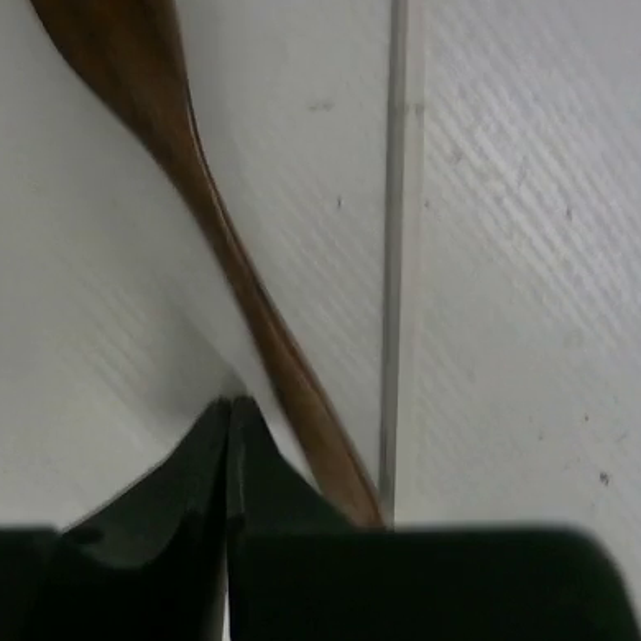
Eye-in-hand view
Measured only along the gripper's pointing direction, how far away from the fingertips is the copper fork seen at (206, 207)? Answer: 2.2cm
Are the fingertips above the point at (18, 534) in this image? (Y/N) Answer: Y
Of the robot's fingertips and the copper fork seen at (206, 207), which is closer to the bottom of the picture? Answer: the robot's fingertips
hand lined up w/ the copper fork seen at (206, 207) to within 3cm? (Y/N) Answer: N
